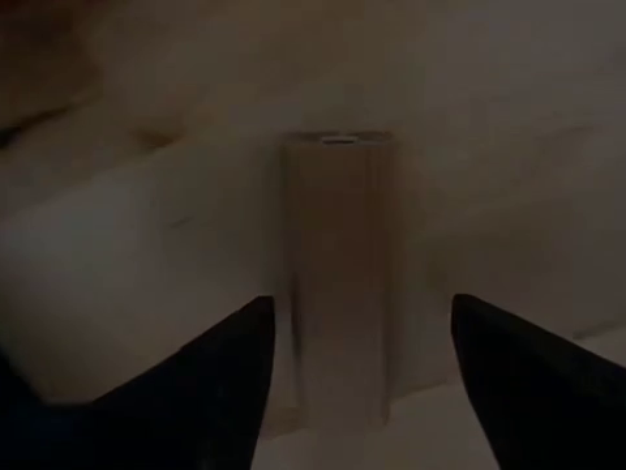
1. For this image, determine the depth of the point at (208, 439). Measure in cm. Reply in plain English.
About 6.2 cm from the camera.
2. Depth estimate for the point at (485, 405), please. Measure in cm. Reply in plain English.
Its depth is about 8.5 cm.
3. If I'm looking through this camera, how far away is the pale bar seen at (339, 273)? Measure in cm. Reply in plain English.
Roughly 11.2 cm.
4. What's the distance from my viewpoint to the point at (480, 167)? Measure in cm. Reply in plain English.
It's about 10.8 cm away.
